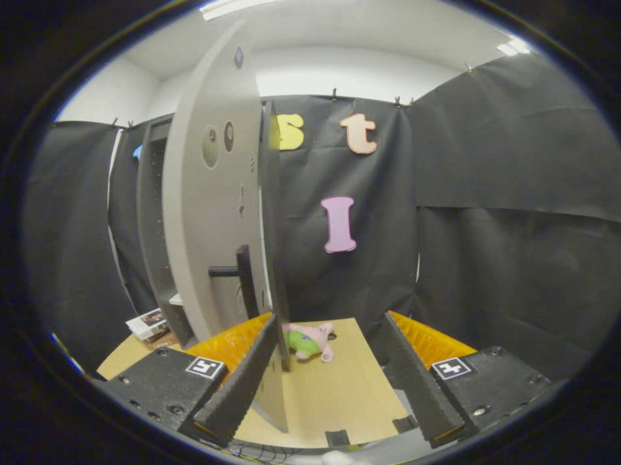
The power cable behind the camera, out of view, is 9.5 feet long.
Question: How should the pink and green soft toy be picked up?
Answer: Squeeze its body gently.

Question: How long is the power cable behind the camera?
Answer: 9.5 feet

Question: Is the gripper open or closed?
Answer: It is open.

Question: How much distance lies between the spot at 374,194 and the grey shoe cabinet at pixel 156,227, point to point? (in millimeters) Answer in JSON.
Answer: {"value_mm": 1000}

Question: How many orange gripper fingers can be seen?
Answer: There are two orange gripper fingers.

